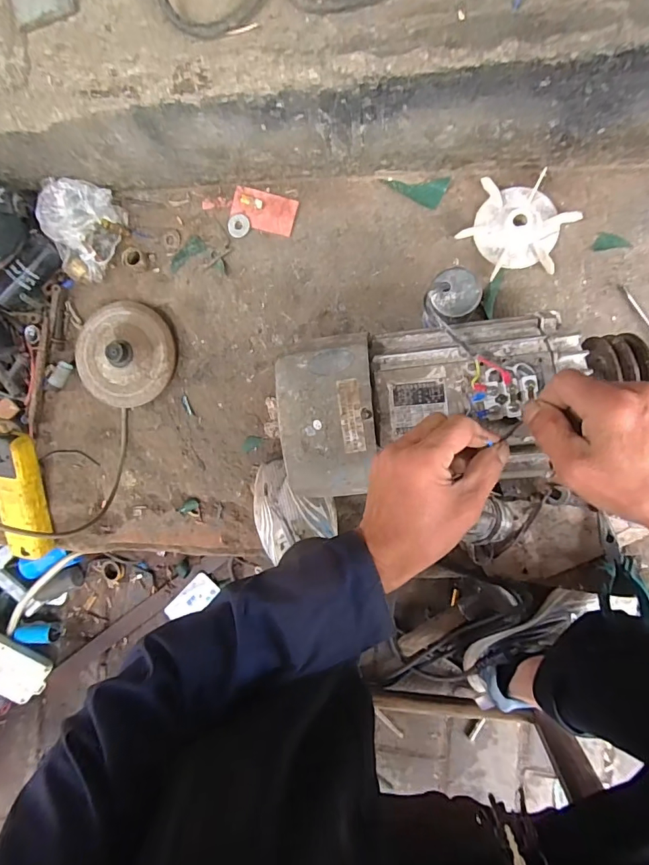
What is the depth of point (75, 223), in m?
0.57
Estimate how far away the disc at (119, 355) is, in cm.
61.8
